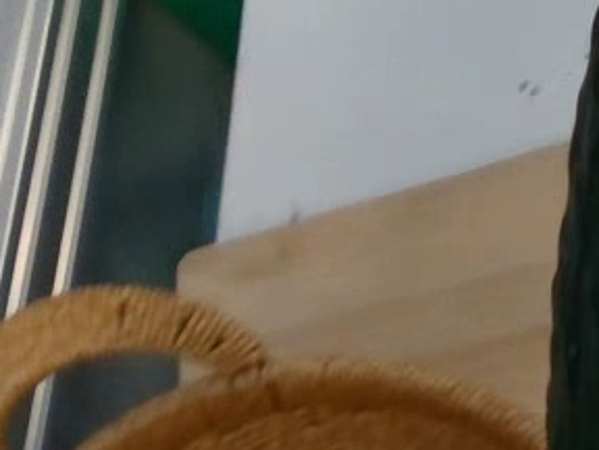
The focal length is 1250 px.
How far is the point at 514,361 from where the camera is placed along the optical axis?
44.1 cm

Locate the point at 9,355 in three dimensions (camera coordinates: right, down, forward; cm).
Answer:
(-8.7, 4.0, 38.8)

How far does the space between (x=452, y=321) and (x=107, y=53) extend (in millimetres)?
284

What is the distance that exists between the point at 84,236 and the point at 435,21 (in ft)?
0.648

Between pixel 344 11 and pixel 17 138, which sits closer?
pixel 344 11

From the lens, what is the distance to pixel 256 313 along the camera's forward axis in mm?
511

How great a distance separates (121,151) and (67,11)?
0.248 feet

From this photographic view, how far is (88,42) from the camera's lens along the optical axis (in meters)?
0.668

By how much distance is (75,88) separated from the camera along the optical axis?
2.128 ft

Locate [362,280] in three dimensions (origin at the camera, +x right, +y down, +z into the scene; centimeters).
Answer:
(2.4, 2.1, 48.9)

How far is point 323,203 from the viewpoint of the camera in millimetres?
531

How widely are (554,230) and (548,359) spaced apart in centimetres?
5.0

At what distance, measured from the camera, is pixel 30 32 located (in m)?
0.659

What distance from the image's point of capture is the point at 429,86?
52.9 cm

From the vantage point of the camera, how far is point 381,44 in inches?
21.75

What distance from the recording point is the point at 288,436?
422 mm

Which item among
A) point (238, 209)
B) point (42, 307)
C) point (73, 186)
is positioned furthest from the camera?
point (73, 186)

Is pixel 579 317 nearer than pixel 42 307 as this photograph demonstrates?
Yes

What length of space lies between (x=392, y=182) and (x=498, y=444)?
17.3cm

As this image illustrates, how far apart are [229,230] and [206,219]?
99mm

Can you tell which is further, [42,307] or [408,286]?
[408,286]

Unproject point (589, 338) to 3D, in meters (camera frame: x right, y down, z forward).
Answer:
(0.036, 0.014, 0.155)

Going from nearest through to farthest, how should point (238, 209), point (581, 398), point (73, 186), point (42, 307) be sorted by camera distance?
1. point (581, 398)
2. point (42, 307)
3. point (238, 209)
4. point (73, 186)
